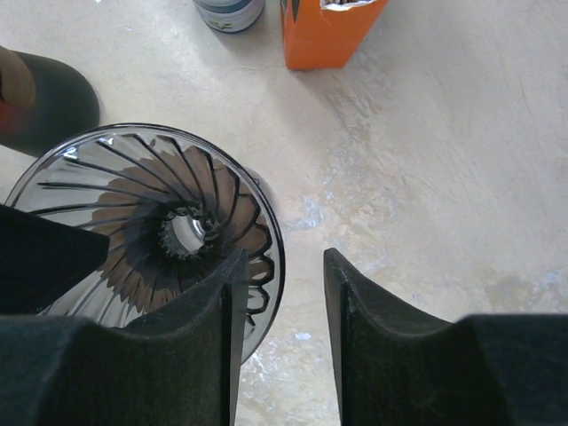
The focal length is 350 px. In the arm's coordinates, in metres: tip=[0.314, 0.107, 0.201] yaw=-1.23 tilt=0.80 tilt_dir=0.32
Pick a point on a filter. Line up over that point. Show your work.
Filter: at (180, 241)
Where the gripper would land: (284, 215)
Error right in the image: about -0.061 m
Error up in the image: about -0.003 m
Image right, in the arm's axes = (cos(yaw), sin(yaw)) = (cos(-1.23), sin(-1.23)) = (0.334, -0.942)
Image up, in the arm's axes = (-sin(yaw), cos(yaw)) = (0.942, 0.334)
Move = error right * image right + error up * image up = -0.061 * (0.334, -0.942) + (-0.003) * (0.942, 0.334) = (-0.023, 0.056) m
New position = tip + move = (0.314, 0.107) + (-0.023, 0.056) = (0.291, 0.163) m
Length of the move = sqrt((-0.023)^2 + 0.056^2) = 0.061 m
Already lined up (within 0.02 m)? 0.061 >= 0.02, so no
